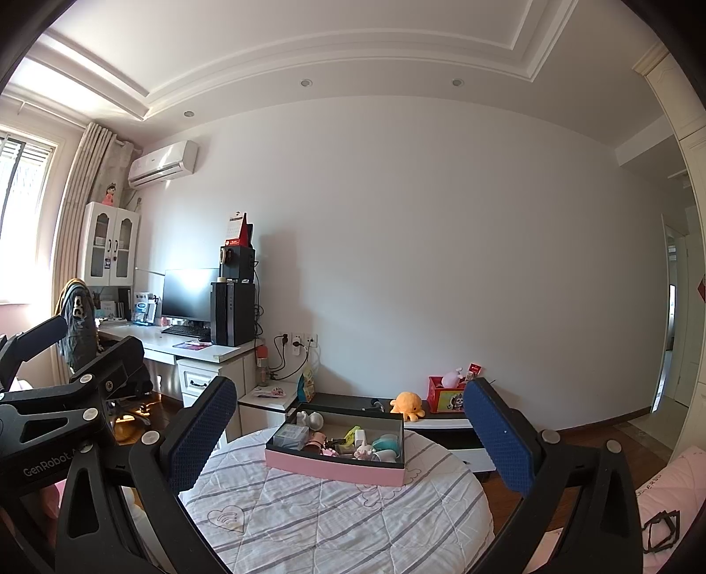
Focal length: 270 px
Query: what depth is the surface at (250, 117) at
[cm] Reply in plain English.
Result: Maybe 178 cm.
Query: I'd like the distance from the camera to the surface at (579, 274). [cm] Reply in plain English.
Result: 146 cm.
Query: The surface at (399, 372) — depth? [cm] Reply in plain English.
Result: Close to 164 cm.
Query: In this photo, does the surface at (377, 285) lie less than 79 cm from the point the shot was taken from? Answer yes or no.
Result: no
